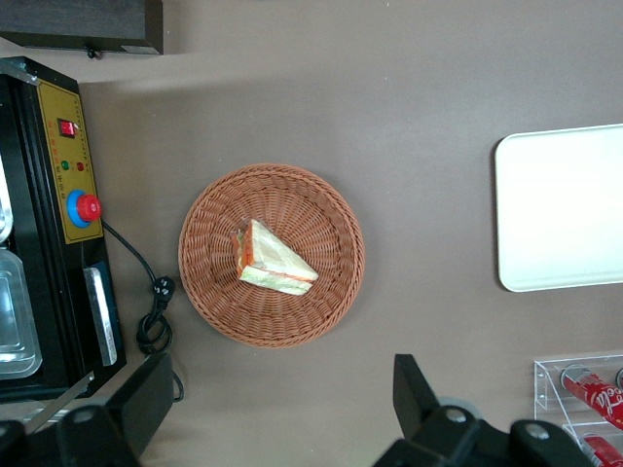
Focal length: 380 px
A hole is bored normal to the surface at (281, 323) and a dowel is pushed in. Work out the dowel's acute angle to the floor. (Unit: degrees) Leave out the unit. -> 45
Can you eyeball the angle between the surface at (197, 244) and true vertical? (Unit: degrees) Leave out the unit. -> 31
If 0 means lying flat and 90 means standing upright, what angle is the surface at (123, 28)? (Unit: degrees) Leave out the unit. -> 3
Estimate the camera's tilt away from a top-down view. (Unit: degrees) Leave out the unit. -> 7
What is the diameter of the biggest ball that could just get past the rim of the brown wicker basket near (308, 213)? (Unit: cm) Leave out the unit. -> 27.4
